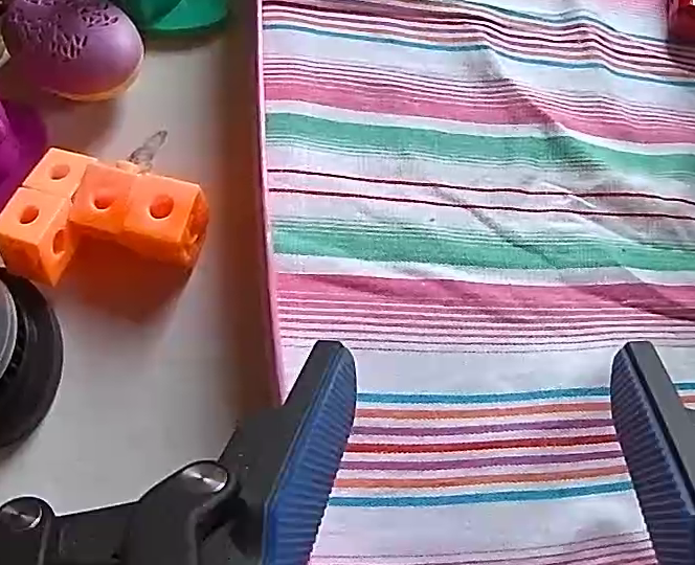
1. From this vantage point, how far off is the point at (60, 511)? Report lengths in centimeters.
I'd say 16.6 centimeters.
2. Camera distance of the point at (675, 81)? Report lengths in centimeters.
26.2 centimeters from the camera.
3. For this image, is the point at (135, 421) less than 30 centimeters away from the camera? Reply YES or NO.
YES.
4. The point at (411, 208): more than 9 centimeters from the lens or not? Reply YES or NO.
YES.
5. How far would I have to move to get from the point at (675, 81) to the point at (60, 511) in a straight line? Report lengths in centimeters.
~30.2 centimeters
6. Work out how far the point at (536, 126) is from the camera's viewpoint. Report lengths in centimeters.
It's about 23.8 centimeters away.
